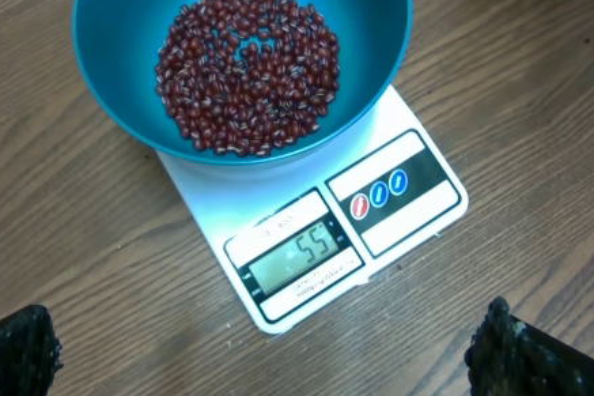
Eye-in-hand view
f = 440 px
Q: How far to the side of the end effector does the blue TARE button @ (398, 181) lie?
A: Close to 7.9 centimetres right.
Q: Would you need to slide right to line up with the red button @ (359, 206)? True or false?
A: true
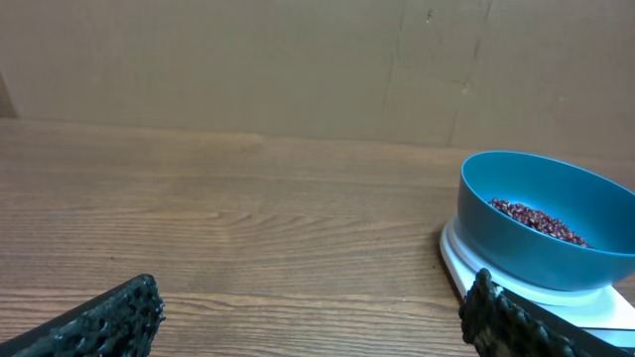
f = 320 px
Q: How far to the side of the end effector does the white scale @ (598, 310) lie?
A: Close to 24.8 centimetres right.
Q: Would you need to slide right to line up with the bright blue bowl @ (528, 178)? True or false?
A: true
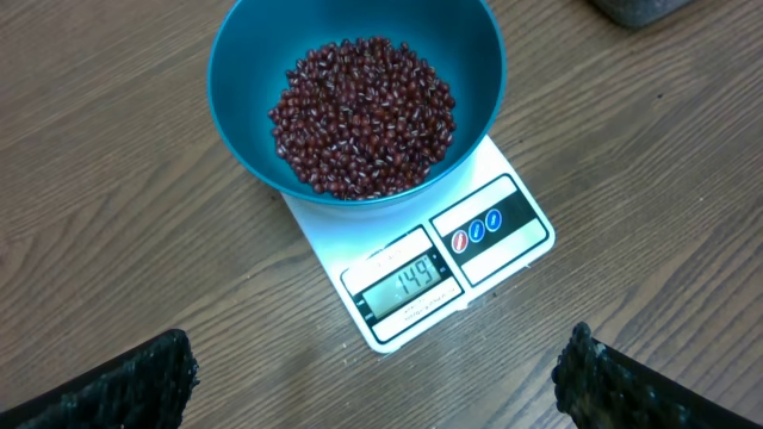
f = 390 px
Q: How far to the side of the end effector does the display @ (403, 285) lie?
A: Close to 1.4 centimetres right.
Q: Would you need to slide right to line up with the scale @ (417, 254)? True or false?
A: true
